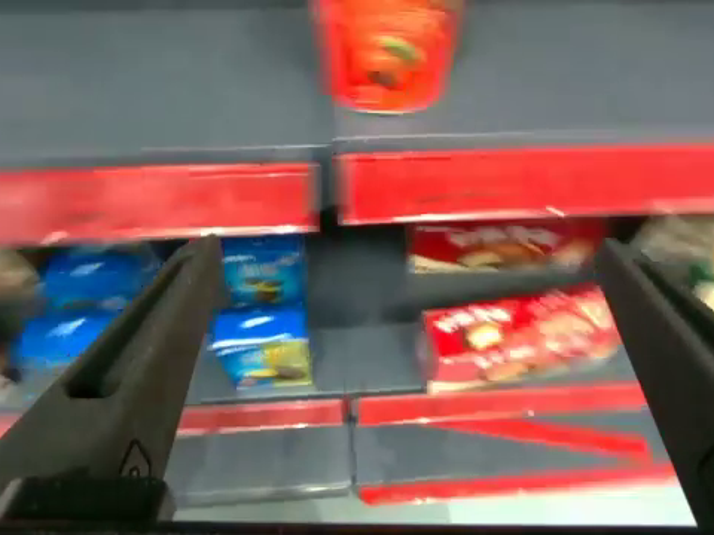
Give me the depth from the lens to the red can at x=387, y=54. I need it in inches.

The camera sees the red can at x=387, y=54 at a depth of 9.6 in.

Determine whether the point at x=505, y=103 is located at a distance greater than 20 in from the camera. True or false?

False

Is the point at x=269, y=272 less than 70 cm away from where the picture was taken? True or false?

True

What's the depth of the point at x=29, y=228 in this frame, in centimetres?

Seen from the camera, the point at x=29, y=228 lies at a depth of 27.0 cm.

